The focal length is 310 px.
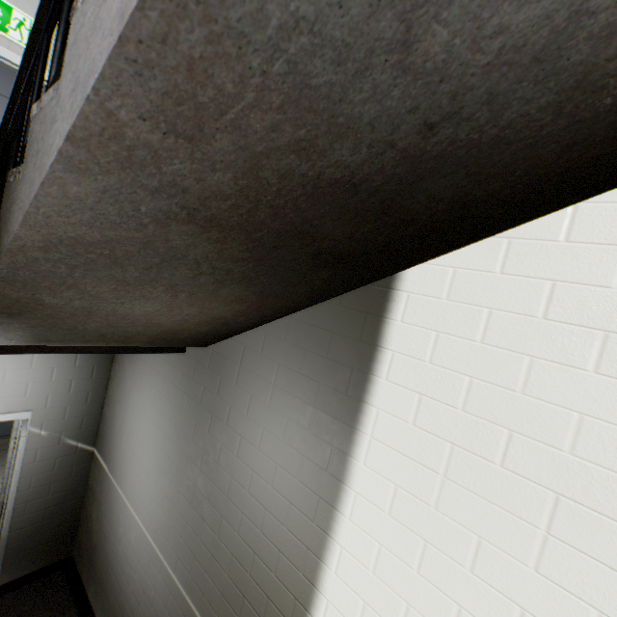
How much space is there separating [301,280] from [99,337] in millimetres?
1381

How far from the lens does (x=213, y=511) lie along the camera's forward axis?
98.1 inches

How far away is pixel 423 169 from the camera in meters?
0.90

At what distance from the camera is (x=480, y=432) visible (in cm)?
141

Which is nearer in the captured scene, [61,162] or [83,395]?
[61,162]

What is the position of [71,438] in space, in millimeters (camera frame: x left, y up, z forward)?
(2959, -1621, 3857)

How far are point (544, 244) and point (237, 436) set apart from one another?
230 centimetres

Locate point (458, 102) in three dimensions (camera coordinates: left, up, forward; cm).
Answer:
(-34, 46, 69)

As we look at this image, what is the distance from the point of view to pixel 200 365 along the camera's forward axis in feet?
9.27

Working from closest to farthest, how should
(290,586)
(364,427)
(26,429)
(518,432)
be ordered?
1. (518,432)
2. (364,427)
3. (290,586)
4. (26,429)

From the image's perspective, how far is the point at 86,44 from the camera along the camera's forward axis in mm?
588

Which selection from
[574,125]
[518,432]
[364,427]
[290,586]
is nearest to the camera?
[574,125]

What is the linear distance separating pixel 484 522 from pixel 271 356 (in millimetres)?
1515

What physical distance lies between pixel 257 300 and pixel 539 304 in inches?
53.6

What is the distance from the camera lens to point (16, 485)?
3209mm

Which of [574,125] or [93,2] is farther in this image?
[574,125]

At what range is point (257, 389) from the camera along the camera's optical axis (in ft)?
7.64

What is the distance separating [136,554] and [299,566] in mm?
2285

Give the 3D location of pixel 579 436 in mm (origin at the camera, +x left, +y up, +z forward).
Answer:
(-1060, -499, 1205)

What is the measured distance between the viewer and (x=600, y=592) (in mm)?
1127

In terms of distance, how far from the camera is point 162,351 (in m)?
2.82

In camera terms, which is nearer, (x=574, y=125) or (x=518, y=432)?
(x=574, y=125)

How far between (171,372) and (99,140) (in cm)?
285
